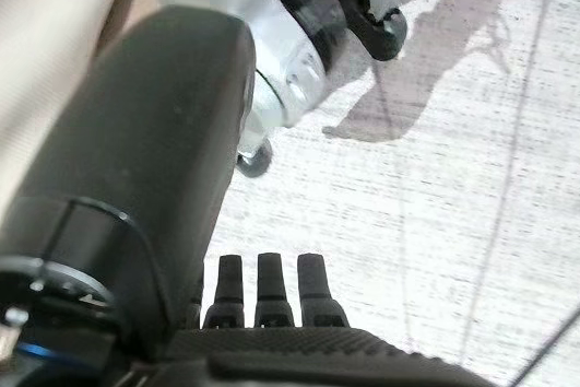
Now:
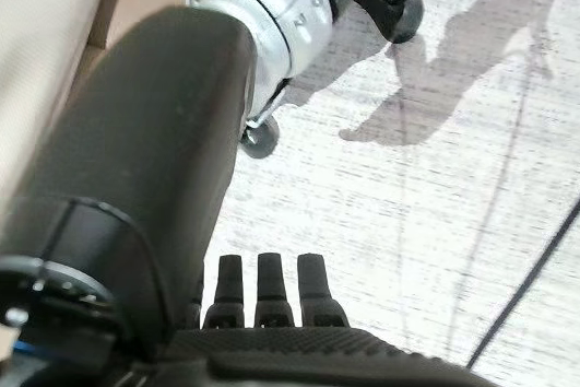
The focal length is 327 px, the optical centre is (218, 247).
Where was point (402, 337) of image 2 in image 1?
[402, 342]
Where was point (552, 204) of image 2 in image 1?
[538, 208]
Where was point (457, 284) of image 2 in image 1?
[452, 289]
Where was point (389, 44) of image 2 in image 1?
[375, 62]
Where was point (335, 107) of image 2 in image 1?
[327, 125]
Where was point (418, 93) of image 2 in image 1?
[406, 108]
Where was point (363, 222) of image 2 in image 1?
[359, 234]
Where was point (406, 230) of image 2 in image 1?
[401, 239]
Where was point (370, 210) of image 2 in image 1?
[366, 222]
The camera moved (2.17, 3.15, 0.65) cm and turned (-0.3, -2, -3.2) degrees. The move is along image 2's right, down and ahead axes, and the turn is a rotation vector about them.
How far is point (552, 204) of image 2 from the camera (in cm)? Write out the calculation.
Same point in image 1: (538, 208)
Lens distortion: small
Corrected for the turn = (538, 208) rotated by (0.3, 2, 3.2) degrees = (563, 224)
Disparity in y = 224 - 204 = 20 px
Pixels from centre = 224 - 247 = -23 px
Depth = (focal length × move down - pixels from centre × move ahead) / disparity = (327 × 3.15 - (-23) × 0.65) / 20 = (1030.05 - (-14.95)) / 20 = 1045 / 20 = 52.2 cm
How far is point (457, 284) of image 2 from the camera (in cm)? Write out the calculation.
Same point in image 1: (452, 289)
Lens distortion: small
Corrected for the turn = (452, 289) rotated by (0.3, 2, 3.2) degrees = (467, 302)
Disparity in y = 302 - 284 = 18 px
Pixels from centre = 302 - 247 = 55 px
Depth = (focal length × move down - pixels from centre × move ahead) / disparity = (327 × 3.15 - 55 × 0.65) / 18 = (1030.05 - 35.75) / 18 = 994.3 / 18 = 55.2 cm
